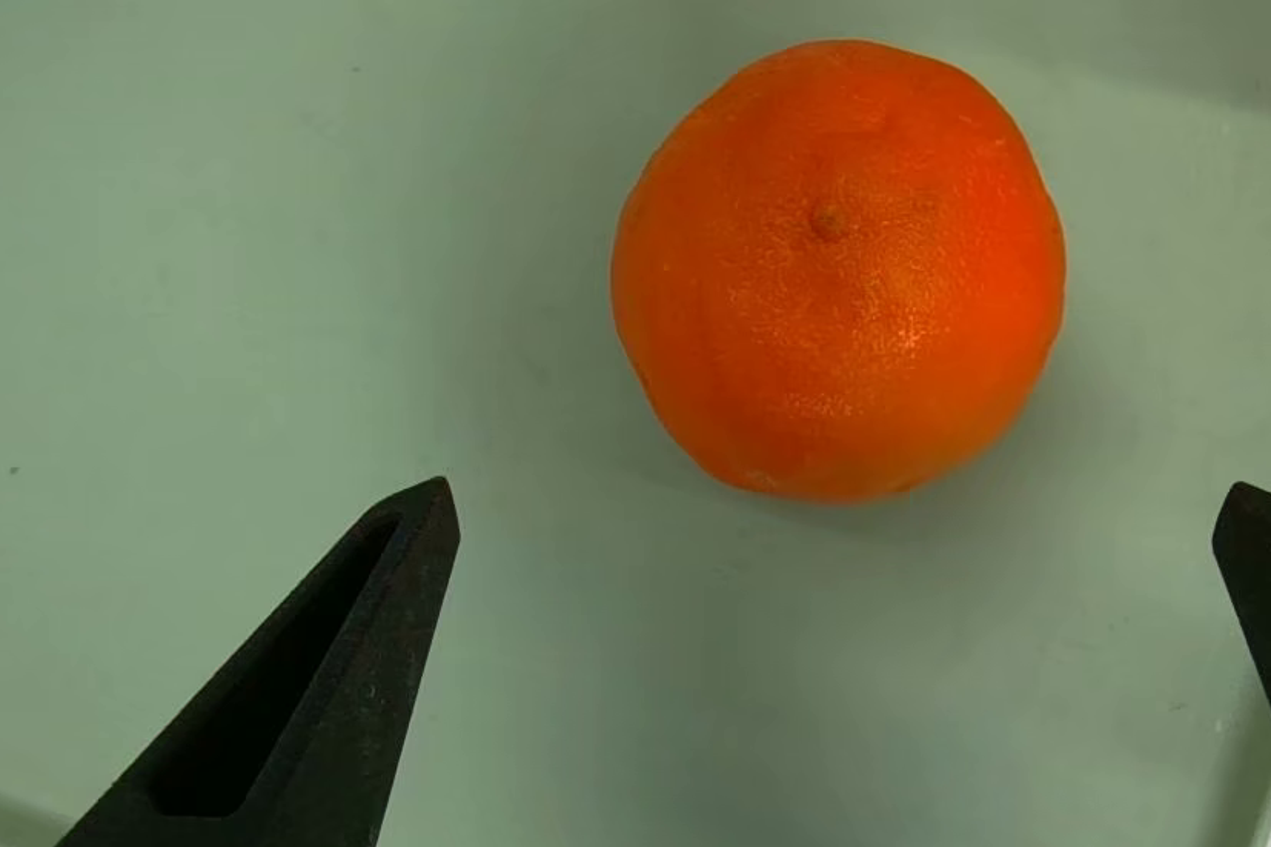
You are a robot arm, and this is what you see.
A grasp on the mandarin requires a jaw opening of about three inches.
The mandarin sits five inches from the camera.
